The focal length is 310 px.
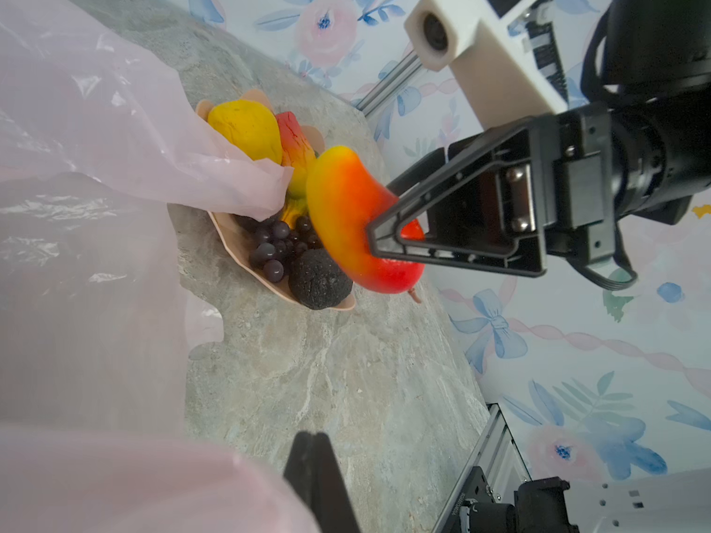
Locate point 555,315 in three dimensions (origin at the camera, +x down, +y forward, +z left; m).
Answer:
(0.089, 0.671, -0.383)

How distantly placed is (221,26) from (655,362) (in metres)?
0.888

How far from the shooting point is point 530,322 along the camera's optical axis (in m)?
0.695

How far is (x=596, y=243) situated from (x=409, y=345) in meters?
0.413

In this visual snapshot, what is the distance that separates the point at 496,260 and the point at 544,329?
2.013ft

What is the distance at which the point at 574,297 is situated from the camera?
25.63 inches

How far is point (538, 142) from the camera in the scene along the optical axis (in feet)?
0.480

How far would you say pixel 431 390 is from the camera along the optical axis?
54.8cm

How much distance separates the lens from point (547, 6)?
6.62 inches

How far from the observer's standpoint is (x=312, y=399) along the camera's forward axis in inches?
13.35

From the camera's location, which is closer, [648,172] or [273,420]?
[648,172]

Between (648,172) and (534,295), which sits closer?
(648,172)

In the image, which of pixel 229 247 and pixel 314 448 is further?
pixel 229 247

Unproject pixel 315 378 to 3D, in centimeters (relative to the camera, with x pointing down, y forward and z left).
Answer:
(12.0, 35.5, 4.8)

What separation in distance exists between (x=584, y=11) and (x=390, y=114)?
383mm

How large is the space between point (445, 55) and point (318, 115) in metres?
0.499

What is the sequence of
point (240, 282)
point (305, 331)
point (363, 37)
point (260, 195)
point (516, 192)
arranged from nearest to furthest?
point (516, 192), point (260, 195), point (240, 282), point (305, 331), point (363, 37)

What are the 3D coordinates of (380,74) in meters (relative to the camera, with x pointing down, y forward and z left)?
(-0.430, 0.765, -0.054)

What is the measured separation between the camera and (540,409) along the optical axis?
70.2cm

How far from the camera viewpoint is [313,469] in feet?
0.246

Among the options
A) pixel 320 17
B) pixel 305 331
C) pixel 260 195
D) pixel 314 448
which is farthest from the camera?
pixel 320 17

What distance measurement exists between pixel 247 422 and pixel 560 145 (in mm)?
286

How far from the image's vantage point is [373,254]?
15.7 cm
